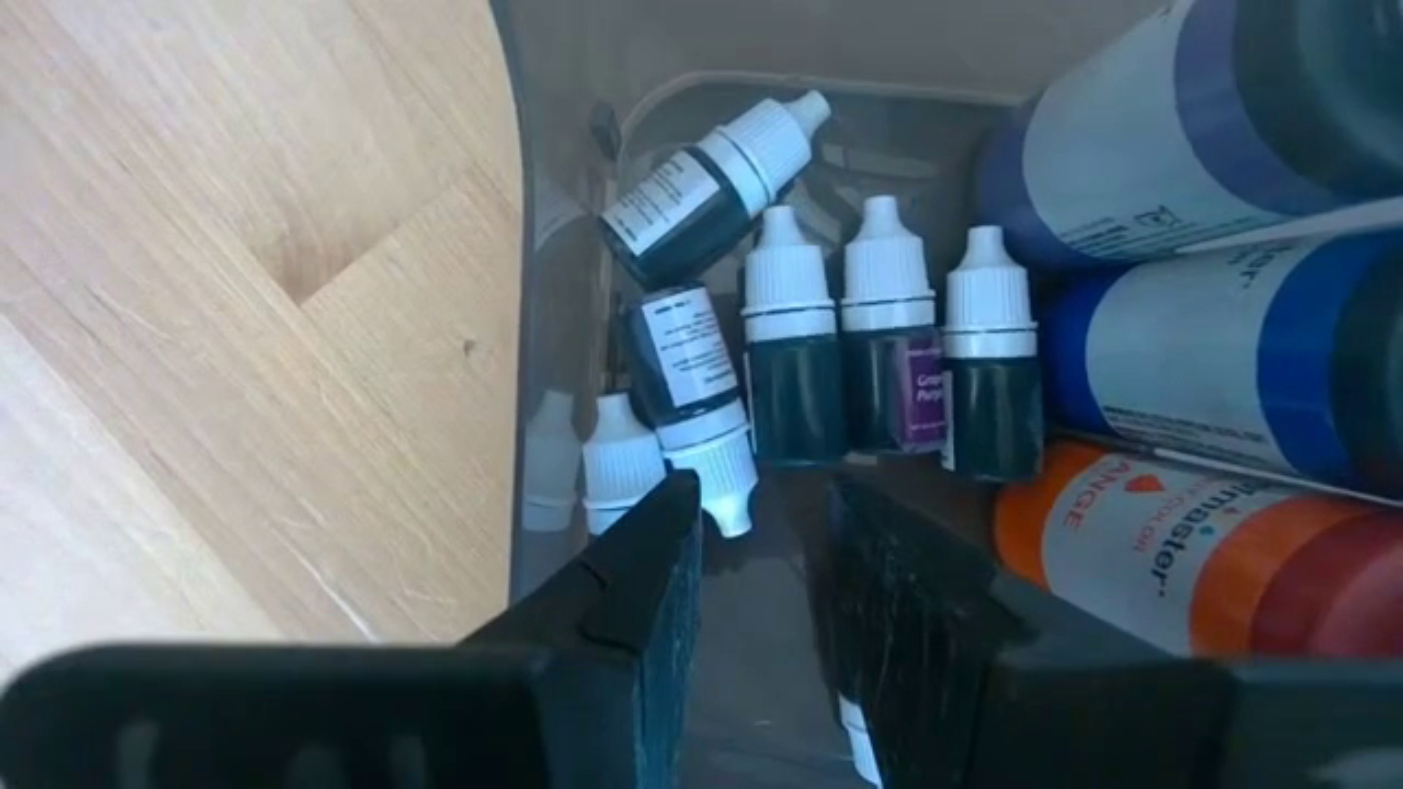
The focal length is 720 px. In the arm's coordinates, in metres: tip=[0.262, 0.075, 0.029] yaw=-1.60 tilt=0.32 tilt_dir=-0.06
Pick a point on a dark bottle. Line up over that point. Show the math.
Dark bottle: at (680, 220)
Going straight down, the gripper lands at: (755, 485)
Gap right in the image ~ -0.013 m
Gap up in the image ~ 0.048 m
Image right, in the arm's axes = (cos(yaw), sin(yaw)) = (cos(-1.60), sin(-1.60)) = (-0.029, -1.000)
Image up, in the arm's axes = (-sin(yaw), cos(yaw)) = (1.000, -0.029)
Move = gap right * image right + gap up * image up = -0.013 * (-0.029, -1.000) + 0.048 * (1.000, -0.029) = (0.048, 0.012) m
Target = tip + move = (0.262, 0.075) + (0.048, 0.012) = (0.310, 0.087) m
Distance to move = sqrt(0.048**2 + 0.012**2) = 0.049 m
Lined up before the move (within 0.02 m)? 0.049 >= 0.02, so no
